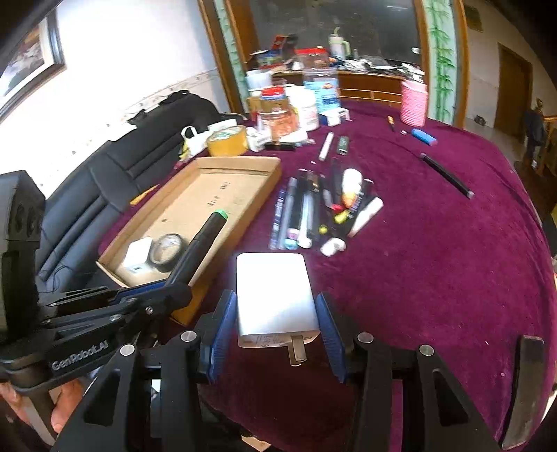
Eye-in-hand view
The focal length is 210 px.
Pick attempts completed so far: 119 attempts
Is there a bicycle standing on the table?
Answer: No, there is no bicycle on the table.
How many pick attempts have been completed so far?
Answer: 119 attempts
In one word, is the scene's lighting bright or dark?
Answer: Bright
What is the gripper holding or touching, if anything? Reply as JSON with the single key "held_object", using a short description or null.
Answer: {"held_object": "white square-shaped object"}
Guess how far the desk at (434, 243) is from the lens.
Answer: ~0.229 m
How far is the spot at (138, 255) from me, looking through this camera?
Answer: ~0.266 m
